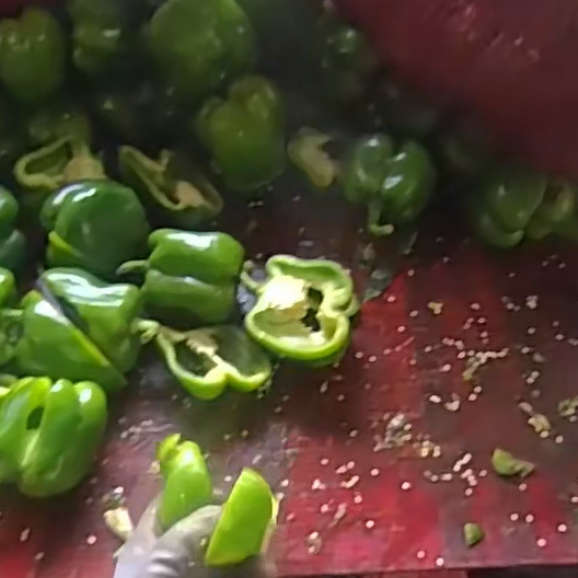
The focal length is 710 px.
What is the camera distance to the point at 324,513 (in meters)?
0.510

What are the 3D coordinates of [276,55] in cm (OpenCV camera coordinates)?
(-1.4, -21.7, 70.6)

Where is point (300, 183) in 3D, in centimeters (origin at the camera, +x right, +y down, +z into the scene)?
(1.0, -10.3, 73.7)

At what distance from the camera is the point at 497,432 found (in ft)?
1.885

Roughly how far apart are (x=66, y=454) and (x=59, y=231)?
7.39 inches

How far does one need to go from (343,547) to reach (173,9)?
46.2 centimetres

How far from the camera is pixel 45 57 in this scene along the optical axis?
683mm

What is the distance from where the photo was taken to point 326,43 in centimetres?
70.8

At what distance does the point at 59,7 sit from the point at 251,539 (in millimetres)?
549

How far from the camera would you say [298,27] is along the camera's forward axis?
2.308 feet

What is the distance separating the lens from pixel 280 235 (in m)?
0.695

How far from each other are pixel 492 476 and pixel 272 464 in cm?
17.3

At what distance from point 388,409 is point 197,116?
0.323m

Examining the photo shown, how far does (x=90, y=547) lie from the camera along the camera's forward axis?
1.545 feet

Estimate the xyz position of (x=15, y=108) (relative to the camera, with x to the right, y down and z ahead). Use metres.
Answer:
(-0.265, -0.170, 0.699)

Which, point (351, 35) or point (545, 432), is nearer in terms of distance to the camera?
point (545, 432)

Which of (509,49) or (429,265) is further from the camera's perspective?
(429,265)

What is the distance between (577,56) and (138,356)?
41.2 centimetres

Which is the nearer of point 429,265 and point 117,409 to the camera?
point 117,409

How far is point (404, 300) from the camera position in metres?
0.655

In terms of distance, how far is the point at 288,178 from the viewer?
2.423 feet
